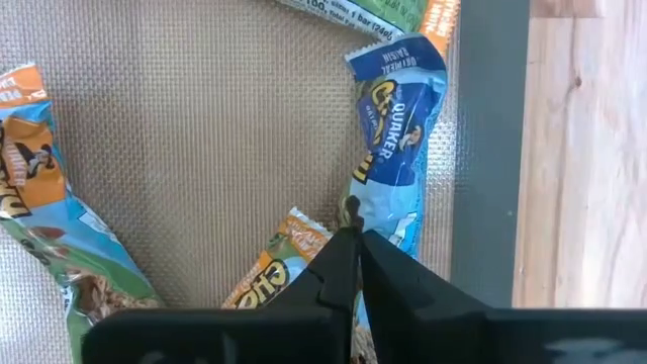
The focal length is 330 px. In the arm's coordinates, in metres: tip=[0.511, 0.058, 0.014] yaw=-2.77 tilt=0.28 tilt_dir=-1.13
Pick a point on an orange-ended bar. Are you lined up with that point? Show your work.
Orange-ended bar: at (273, 268)
Spot straight below the gripper: (351, 227)
Offset right in the image ~ -0.029 m
Offset up in the image ~ -0.014 m
Image right, in the arm's axes = (cos(yaw), sin(yaw)) = (cos(-2.77), sin(-2.77)) = (-0.932, -0.363)
Image up, in the arm's axes = (-sin(yaw), cos(yaw)) = (0.363, -0.932)
Move = offset right * image right + offset up * image up = -0.029 * (-0.932, -0.363) + (-0.014) * (0.363, -0.932) = (0.022, 0.024) m
Goal = tip + move = (0.511, 0.058) + (0.022, 0.024) = (0.533, 0.082) m
Length of the move = sqrt(0.022**2 + 0.024**2) = 0.033 m
Lined up (within 0.02 m)? 0.033 >= 0.02, so no
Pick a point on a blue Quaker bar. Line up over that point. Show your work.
Blue Quaker bar: at (393, 131)
Spot straight below the gripper: (351, 227)
Offset right in the image ~ 0.011 m
Offset up in the image ~ 0.034 m
Image right, in the arm's axes = (cos(yaw), sin(yaw)) = (cos(-2.77), sin(-2.77)) = (-0.932, -0.363)
Image up, in the arm's axes = (-sin(yaw), cos(yaw)) = (0.363, -0.932)
Move = offset right * image right + offset up * image up = 0.011 * (-0.932, -0.363) + 0.034 * (0.363, -0.932) = (0.002, -0.036) m
Goal = tip + move = (0.511, 0.058) + (0.002, -0.036) = (0.513, 0.022) m
Length of the move = sqrt(0.002**2 + (-0.036)**2) = 0.036 m
Lined up to begin with (within 0.02 m)? 0.036 >= 0.02, so no
